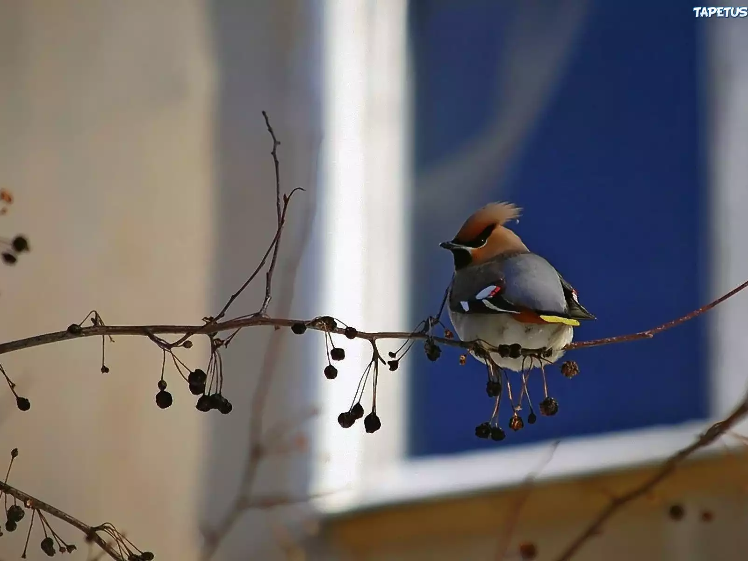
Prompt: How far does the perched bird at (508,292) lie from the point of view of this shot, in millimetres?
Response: Roughly 758 millimetres from the viewpoint.

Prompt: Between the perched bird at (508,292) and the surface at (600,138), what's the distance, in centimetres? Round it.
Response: 39 centimetres

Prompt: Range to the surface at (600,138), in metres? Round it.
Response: Roughly 1.10 metres.

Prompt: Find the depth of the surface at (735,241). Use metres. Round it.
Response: Around 1.06 metres.

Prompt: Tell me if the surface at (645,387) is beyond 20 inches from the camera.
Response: Yes

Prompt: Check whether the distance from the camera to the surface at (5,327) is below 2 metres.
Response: Yes

